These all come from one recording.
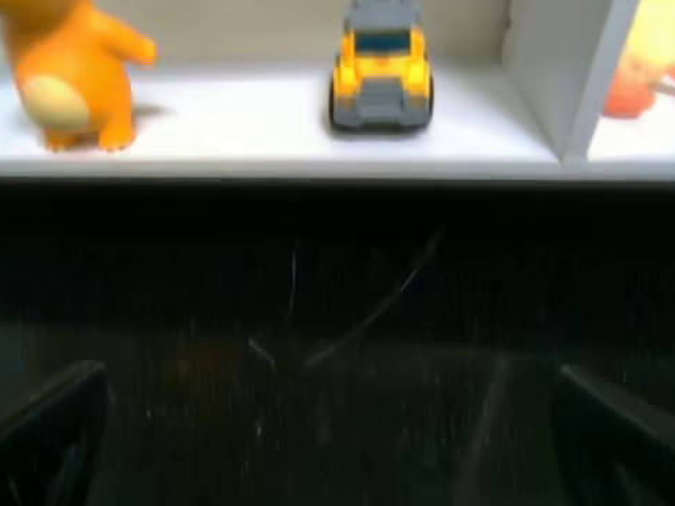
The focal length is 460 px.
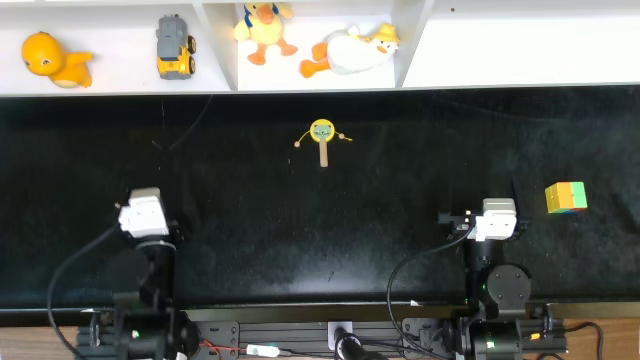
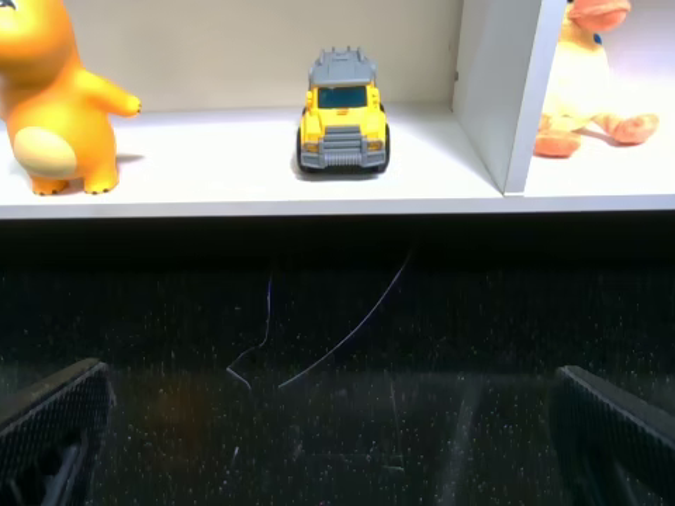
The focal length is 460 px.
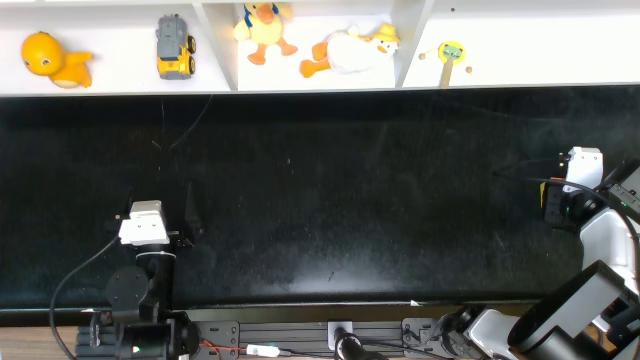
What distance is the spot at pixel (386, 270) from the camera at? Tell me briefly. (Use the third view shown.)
Looks like 15.5 inches.
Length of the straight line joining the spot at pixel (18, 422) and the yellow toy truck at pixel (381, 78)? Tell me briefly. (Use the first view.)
10.1 inches
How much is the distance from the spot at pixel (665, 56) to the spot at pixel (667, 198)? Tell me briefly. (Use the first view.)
5.5 inches
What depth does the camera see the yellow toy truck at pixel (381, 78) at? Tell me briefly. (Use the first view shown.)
Around 10.8 inches.
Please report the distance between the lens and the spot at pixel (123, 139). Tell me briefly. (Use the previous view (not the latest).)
It's about 16.1 inches away.
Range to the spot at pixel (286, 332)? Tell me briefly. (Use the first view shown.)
About 11.4 inches from the camera.
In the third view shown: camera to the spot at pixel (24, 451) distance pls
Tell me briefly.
2.6 inches or so.
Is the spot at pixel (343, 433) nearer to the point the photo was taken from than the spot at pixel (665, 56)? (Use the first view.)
Yes.
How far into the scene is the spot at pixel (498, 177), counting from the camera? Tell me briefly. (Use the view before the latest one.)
Somewhere near 12.6 inches.
